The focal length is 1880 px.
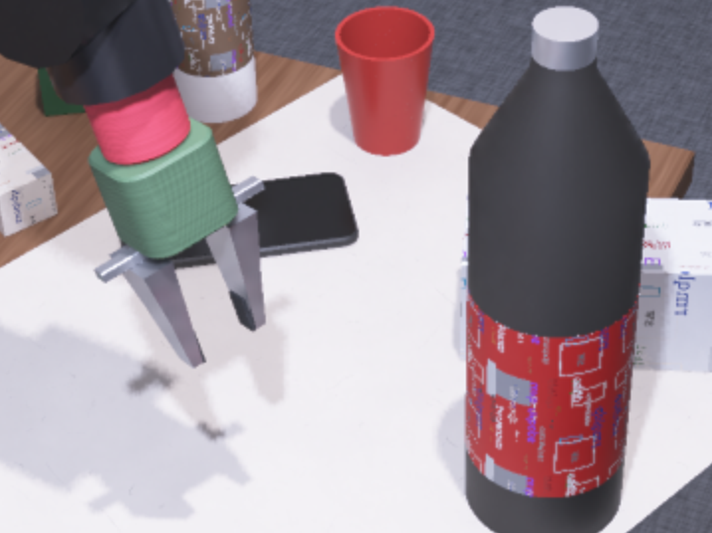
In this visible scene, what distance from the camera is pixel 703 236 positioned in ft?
3.68

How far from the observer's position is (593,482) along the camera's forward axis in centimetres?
101.9

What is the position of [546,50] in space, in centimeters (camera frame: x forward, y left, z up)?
(87.3, -8.8, 10.0)

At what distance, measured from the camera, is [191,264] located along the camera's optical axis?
1.23m

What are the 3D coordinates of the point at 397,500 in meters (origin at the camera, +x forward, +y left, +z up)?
(1.073, -0.023, -0.133)

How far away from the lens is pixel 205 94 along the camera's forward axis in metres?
1.35

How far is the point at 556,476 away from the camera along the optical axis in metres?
1.01

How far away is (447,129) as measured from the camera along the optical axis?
1.35 metres

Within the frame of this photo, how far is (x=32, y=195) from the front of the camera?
126.2cm

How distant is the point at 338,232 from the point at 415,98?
0.12 m

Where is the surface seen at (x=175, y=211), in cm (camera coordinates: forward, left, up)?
(90.3, 8.7, 2.7)

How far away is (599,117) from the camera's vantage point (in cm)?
89.0

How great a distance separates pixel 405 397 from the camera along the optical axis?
1.14m
